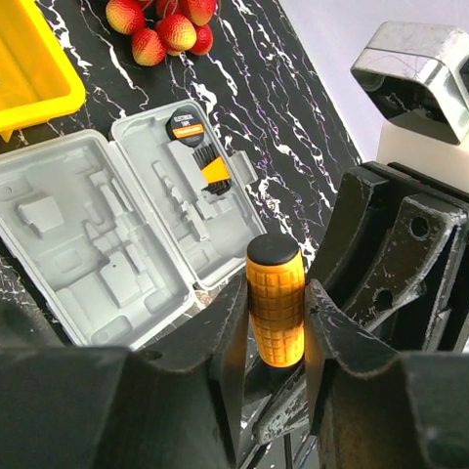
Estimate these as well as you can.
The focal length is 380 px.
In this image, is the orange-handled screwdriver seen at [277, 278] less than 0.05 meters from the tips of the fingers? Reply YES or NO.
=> YES
